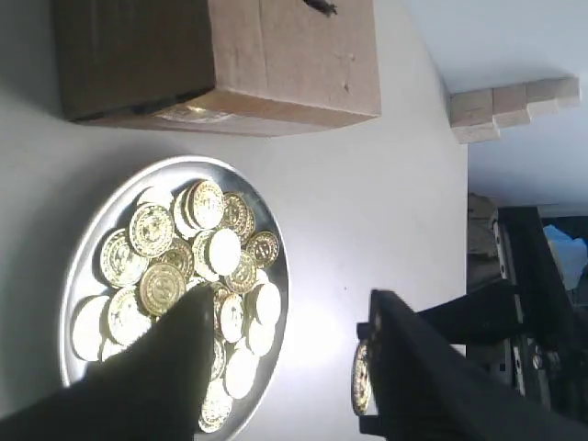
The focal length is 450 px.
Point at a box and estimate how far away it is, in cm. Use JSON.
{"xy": [262, 68], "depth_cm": 22.1}
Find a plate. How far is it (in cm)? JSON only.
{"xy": [172, 174], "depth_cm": 30.1}
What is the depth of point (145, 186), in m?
0.282
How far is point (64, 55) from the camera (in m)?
0.239
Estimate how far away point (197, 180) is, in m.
0.319
